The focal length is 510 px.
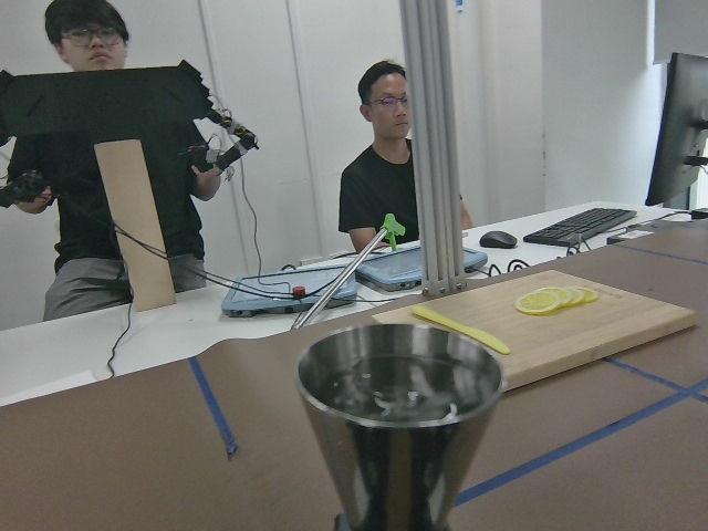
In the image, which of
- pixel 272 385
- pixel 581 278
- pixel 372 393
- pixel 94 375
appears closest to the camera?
pixel 372 393

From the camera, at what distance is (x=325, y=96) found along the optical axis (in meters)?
2.69

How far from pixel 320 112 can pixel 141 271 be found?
1727 mm

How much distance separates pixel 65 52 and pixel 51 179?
1.144 ft

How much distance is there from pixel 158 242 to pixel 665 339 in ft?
3.43

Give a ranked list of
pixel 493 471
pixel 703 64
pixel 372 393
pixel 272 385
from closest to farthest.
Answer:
pixel 372 393 < pixel 493 471 < pixel 272 385 < pixel 703 64

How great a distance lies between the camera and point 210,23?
2369mm

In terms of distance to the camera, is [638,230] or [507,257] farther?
[507,257]

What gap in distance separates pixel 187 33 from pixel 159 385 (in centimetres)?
216.9

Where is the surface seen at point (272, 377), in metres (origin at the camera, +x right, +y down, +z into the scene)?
(-0.096, 0.128, 0.601)

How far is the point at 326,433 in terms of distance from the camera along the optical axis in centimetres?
10.5

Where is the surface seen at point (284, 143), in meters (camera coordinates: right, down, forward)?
(-0.359, -0.642, 2.640)

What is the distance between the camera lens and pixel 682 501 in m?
0.36

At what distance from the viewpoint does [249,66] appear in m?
2.49

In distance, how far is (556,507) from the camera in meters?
0.37

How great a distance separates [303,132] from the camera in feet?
8.77

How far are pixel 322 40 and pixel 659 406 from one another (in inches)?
100.35

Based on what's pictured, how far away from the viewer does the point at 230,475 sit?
17.21 inches

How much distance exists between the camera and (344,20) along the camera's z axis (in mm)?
2654

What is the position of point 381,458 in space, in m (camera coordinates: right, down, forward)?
(0.005, 0.038, 0.102)

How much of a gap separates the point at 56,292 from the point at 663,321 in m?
1.37

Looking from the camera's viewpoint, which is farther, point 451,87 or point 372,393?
point 451,87

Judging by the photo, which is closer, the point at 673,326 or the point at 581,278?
the point at 673,326
